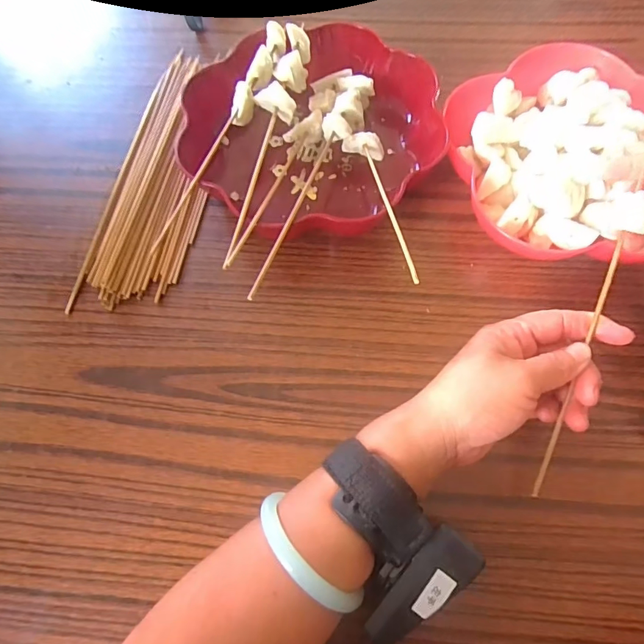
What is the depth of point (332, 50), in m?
0.335
